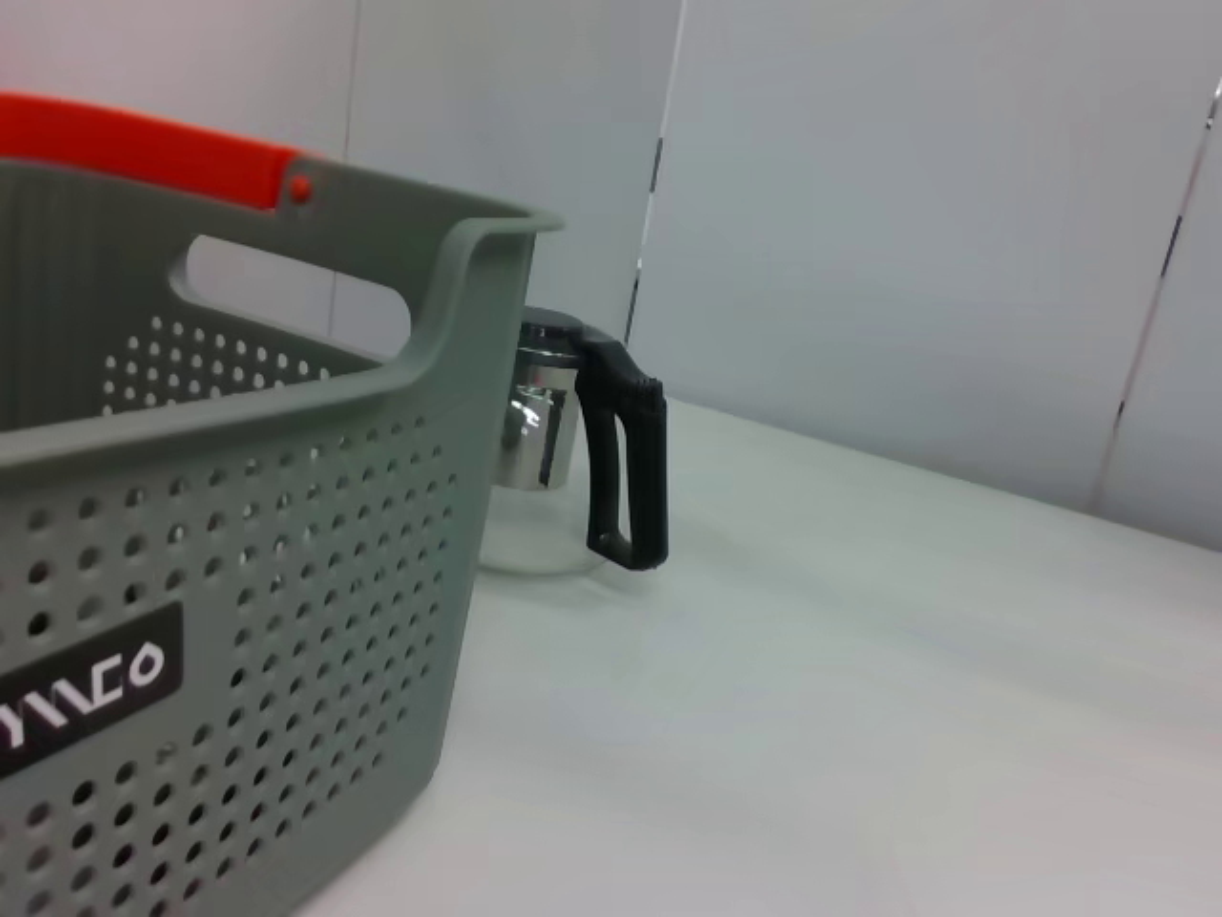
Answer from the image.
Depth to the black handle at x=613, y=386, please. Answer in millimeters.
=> The range from the camera to the black handle at x=613, y=386 is 533 millimeters.
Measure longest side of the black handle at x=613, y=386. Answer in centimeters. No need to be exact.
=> The longest measurement of the black handle at x=613, y=386 is around 11 centimeters.
